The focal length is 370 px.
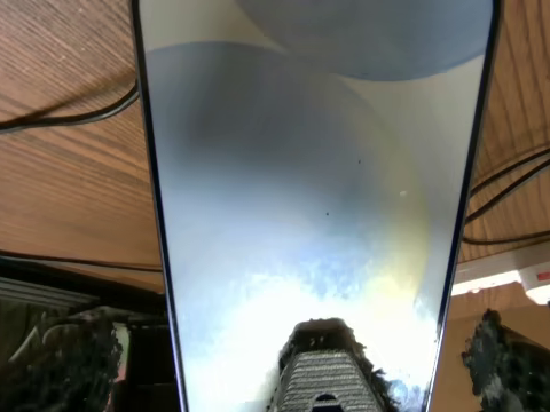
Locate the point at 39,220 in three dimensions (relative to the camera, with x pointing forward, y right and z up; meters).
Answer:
(0.283, -0.171, -0.010)

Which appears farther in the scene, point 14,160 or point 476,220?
point 476,220

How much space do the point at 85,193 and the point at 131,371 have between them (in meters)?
0.251

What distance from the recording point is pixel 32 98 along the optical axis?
180 mm

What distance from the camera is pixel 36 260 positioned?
345 mm

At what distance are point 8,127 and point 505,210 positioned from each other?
36.1 centimetres

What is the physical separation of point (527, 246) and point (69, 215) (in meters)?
0.455

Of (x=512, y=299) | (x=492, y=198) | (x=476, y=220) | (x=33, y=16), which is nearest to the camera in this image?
(x=33, y=16)

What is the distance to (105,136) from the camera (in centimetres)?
20.5

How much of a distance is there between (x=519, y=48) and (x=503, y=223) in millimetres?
224

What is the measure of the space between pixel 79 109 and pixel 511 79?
0.216 metres

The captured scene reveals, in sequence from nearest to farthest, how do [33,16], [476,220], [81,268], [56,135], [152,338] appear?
[33,16]
[56,135]
[476,220]
[81,268]
[152,338]

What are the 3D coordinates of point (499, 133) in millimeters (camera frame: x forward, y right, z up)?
(219, 138, 45)

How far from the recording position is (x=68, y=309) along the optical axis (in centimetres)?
41.2

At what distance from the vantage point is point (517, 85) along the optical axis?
18.4 cm

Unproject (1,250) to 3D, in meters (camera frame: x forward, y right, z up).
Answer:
(0.324, -0.227, -0.037)

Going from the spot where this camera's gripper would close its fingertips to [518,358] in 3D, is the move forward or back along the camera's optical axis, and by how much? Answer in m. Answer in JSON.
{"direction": "back", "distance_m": 0.022}

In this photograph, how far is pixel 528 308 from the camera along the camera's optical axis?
0.698 metres

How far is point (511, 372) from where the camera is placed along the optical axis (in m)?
0.075

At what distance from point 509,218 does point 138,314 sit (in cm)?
40.1

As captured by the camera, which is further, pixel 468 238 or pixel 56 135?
pixel 468 238

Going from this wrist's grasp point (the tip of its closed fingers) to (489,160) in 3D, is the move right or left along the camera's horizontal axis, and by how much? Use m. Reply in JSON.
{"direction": "right", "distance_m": 0.142}

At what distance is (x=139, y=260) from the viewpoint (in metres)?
0.361

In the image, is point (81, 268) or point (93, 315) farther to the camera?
point (93, 315)

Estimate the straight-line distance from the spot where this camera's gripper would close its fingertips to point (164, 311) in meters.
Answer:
0.388

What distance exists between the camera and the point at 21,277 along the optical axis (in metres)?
0.352

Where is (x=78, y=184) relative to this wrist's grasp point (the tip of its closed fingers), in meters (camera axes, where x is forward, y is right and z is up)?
(0.150, -0.130, 0.047)
